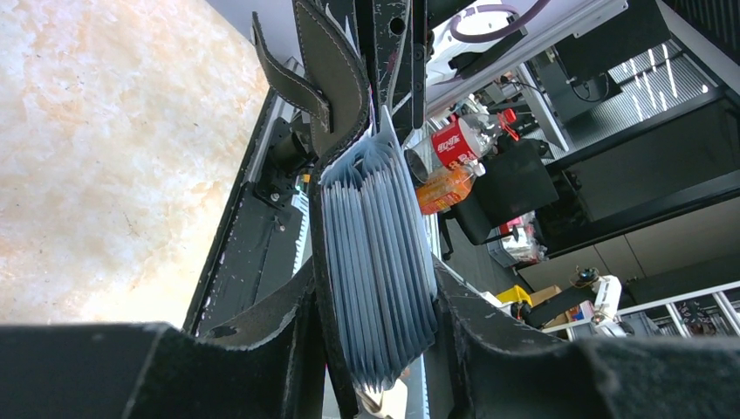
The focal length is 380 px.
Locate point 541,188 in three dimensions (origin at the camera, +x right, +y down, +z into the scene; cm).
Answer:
(123.2, -15.3, 280.3)

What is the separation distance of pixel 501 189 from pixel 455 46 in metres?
2.557

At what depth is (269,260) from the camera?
21.91 inches

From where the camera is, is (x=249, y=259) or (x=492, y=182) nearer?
(x=249, y=259)

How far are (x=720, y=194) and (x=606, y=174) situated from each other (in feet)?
3.342

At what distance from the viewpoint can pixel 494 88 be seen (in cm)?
106.6

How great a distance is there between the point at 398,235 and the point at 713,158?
5.003 meters

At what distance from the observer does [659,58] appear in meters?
4.244

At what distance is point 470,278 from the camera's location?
3.332 metres

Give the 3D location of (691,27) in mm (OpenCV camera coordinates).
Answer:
(3261, -1881, 3857)

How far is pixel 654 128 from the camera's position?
4160mm

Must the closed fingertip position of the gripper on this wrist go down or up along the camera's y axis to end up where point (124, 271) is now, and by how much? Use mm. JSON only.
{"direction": "down", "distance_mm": 47}

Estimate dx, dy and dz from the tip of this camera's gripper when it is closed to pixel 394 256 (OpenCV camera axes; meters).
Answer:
(0.005, -0.007, -0.048)

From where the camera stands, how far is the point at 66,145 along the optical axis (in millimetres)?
403

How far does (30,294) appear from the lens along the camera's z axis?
13.03 inches

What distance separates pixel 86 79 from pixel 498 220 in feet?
9.166

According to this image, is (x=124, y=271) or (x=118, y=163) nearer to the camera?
(x=124, y=271)

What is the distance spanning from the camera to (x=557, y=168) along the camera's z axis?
464.4 centimetres

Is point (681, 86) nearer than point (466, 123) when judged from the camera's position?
No

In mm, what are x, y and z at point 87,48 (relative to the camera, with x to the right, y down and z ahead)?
(-361, -202, 466)

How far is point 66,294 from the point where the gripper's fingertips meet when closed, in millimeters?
360

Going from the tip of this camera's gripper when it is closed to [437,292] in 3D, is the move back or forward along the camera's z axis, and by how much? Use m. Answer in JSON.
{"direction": "back", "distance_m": 0.048}

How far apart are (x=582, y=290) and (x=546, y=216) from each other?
3902 mm

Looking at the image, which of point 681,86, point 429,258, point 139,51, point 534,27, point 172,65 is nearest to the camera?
point 429,258

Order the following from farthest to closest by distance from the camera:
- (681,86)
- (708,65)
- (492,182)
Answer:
1. (681,86)
2. (708,65)
3. (492,182)

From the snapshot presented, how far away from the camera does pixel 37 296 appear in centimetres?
33.4

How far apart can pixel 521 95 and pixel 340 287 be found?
3.761ft
